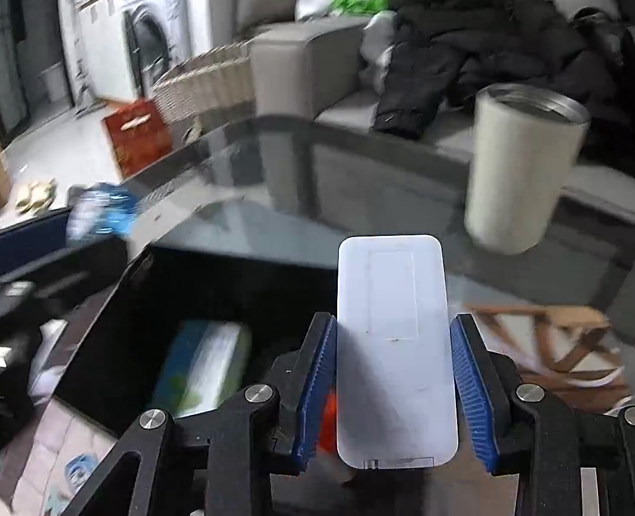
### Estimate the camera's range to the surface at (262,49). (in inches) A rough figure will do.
I'd estimate 28 in.

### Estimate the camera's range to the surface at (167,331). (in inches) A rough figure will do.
I'd estimate 9 in.

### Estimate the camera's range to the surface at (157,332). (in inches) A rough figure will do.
I'd estimate 9 in.

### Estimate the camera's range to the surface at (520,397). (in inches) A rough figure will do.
I'd estimate 3 in.

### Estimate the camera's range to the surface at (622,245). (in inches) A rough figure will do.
I'd estimate 11 in.

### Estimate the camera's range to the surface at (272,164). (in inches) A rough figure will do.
I'd estimate 18 in.

